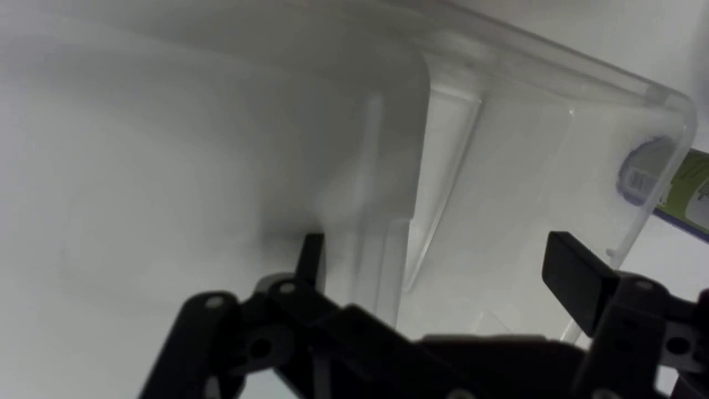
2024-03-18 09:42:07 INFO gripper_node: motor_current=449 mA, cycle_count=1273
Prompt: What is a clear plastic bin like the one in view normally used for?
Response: It is normally used for storing or holding items.

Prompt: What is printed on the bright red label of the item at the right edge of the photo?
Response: The label is green, not red.

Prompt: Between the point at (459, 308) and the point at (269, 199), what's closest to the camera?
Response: the point at (269, 199)

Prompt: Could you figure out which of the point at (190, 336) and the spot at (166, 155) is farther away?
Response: the spot at (166, 155)

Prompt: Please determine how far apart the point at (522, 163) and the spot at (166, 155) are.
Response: about 22.8 centimeters

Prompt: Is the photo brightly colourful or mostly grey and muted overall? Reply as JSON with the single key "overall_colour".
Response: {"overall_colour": "mostly grey and muted"}

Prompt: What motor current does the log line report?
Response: 449 mA

